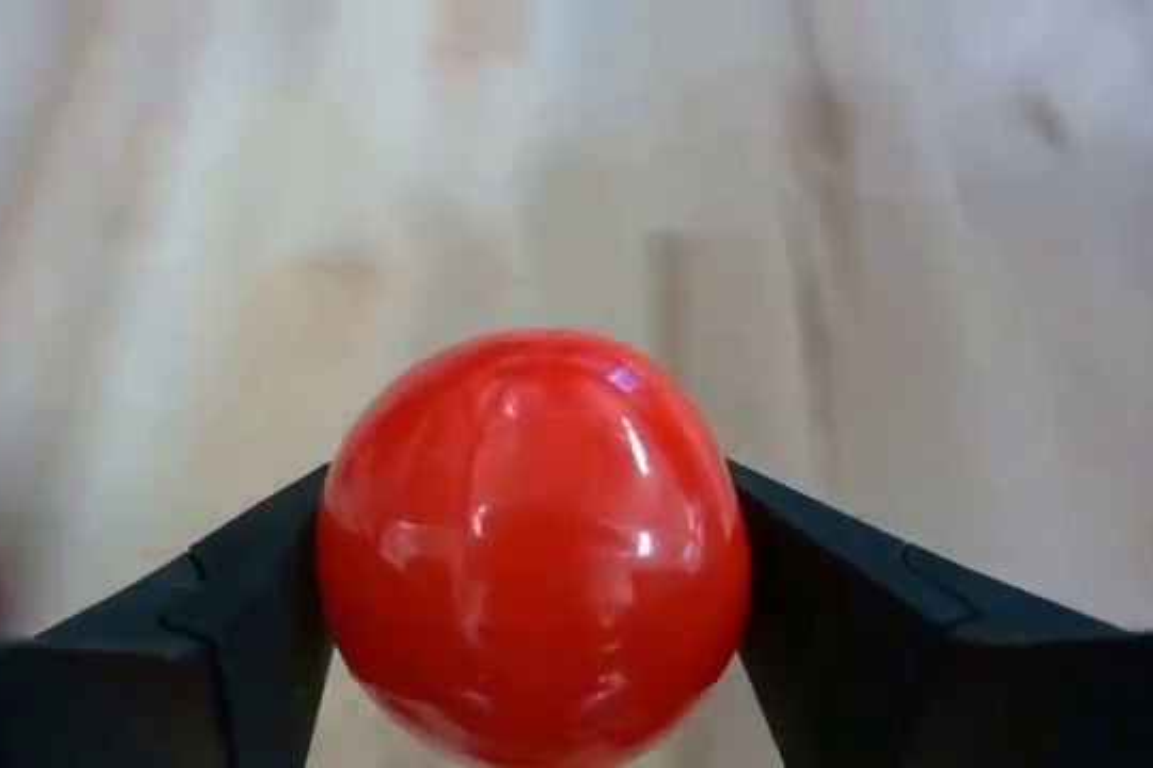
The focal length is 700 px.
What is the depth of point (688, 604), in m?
0.074
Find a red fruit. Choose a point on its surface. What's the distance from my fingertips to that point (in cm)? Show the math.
Where the fingertips would meet: pixel (541, 499), depth ≈ 10.9 cm
Red fruit: pixel (532, 551), depth ≈ 7.2 cm
Ahead = object depth - fingertip depth = 7.2 - 10.9 = -3.7 cm
Right of the fingertips ≈ -0.4 cm
Down from the fingertips ≈ -0.1 cm
Straight-line distance = √(ahead² + right² + down²) = √((-3.7)² + (-0.4)² + (-0.1)²) = 3.7 cm
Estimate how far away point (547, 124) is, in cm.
24.8
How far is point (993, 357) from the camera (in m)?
0.195
